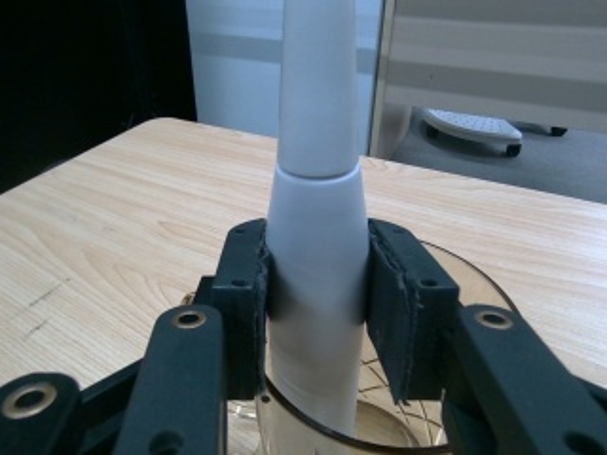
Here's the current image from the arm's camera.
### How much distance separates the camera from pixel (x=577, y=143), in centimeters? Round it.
Approximately 192 cm.

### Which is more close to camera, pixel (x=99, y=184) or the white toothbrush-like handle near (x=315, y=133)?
The white toothbrush-like handle near (x=315, y=133).

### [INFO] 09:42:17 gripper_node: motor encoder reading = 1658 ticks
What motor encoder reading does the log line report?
1658 ticks

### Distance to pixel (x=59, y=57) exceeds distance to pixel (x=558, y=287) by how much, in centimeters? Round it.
Approximately 96 cm.

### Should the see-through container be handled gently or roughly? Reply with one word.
Gently

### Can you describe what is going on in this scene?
A dark two-fingered gripper is holding a smooth, pale upright object over a clear, round-rimmed container. The container sits on a light surface with a wood-grain pattern. Behind it are a pale partition and part of a wheeled base on a grey floor.

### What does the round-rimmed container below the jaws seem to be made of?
Clear glass or plastic

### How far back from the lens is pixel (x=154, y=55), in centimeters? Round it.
Approximately 128 cm.

